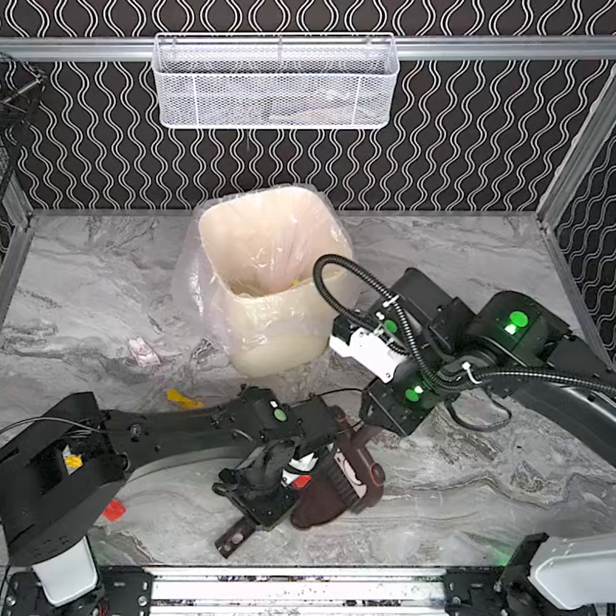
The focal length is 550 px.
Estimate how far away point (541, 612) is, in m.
0.660
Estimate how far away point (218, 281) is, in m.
0.786
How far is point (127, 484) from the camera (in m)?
0.478
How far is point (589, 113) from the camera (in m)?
1.070
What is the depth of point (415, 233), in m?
1.204
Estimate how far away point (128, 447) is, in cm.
47.4
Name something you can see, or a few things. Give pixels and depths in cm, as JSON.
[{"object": "pink white scrap near bin", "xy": [144, 354], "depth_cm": 99.7}]
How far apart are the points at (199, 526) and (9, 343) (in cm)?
48.8
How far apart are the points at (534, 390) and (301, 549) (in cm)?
49.5
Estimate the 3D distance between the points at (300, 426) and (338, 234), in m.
0.309
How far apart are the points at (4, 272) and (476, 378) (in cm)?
103.2
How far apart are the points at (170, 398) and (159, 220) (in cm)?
43.9
